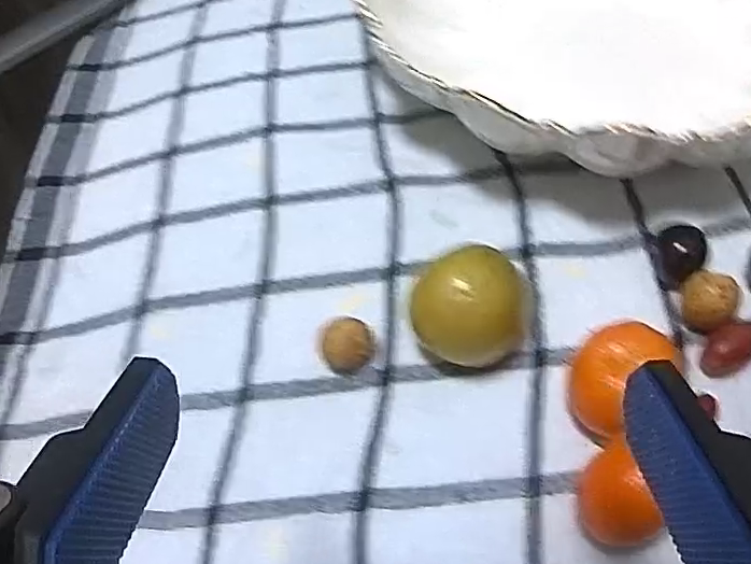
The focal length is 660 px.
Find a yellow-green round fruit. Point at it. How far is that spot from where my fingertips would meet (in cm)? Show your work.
Where the fingertips would meet: at (398, 365), depth ~ 13.1 cm
Yellow-green round fruit: at (469, 301), depth ~ 24.1 cm
Forward = object depth - fingertip depth = 24.1 - 13.1 = 11.0 cm
Right of the fingertips ~ 2.6 cm
Down from the fingertips ~ 0.5 cm
Distance = sqrt(forward**2 + right**2 + down**2) = sqrt(11.0**2 + 2.6**2 + 0.5**2) = 11.3 cm
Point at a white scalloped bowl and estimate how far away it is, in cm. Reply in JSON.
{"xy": [619, 24], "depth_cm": 39.7}
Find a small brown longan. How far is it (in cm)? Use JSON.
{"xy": [350, 344], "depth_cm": 26.2}
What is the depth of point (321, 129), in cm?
36.9
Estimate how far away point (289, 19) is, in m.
0.446
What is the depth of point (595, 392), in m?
0.220
